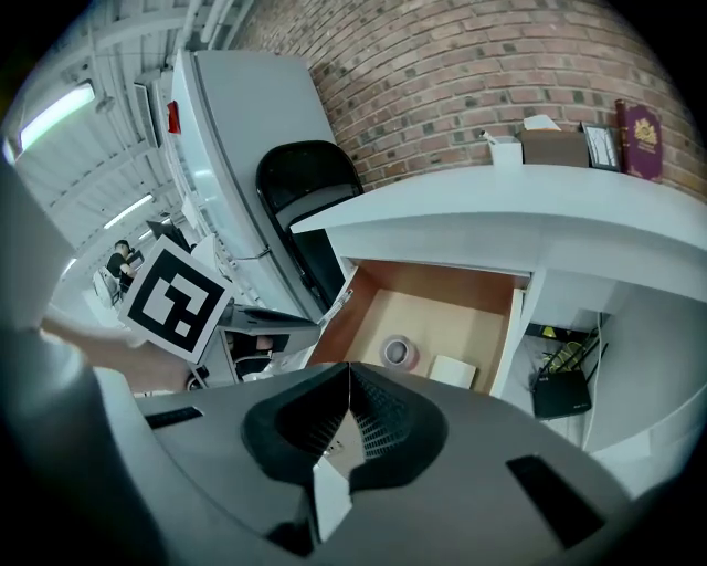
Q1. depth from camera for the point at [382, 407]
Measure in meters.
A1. 0.072 meters

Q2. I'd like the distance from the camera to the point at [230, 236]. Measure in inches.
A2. 22.1 inches

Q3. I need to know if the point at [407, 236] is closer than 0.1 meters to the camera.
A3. no

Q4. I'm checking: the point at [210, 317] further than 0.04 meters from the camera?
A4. yes

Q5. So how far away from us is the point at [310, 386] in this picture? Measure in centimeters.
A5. 7.3 centimeters

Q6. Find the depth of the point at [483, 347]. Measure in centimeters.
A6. 22.3 centimeters

